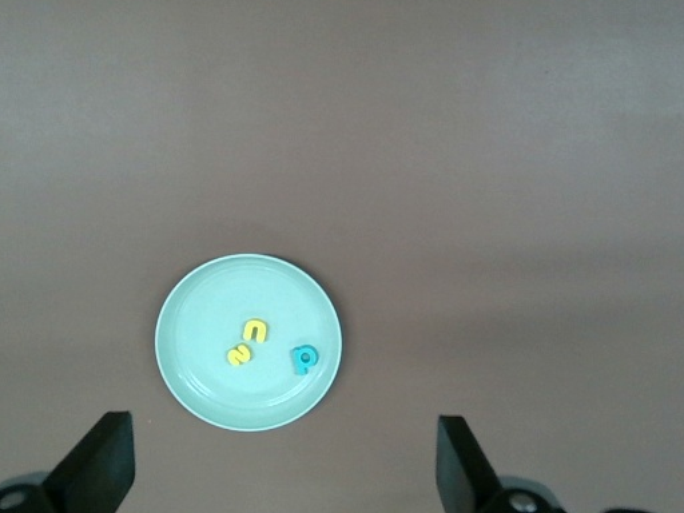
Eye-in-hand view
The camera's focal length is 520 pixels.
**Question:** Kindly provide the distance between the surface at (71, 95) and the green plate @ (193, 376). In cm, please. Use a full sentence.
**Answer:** The actual distance between the surface at (71, 95) and the green plate @ (193, 376) is close to 32.4 centimeters.

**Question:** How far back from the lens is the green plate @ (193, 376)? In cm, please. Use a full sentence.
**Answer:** The photo places the green plate @ (193, 376) at a depth of 56.9 centimeters.

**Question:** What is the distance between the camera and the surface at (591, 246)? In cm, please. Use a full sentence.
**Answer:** From where the picture was taken, the surface at (591, 246) is about 58.1 centimeters away.

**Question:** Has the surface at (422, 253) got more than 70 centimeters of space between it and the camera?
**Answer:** nope

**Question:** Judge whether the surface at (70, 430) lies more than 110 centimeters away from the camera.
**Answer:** nope

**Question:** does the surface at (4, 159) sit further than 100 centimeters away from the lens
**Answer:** nope

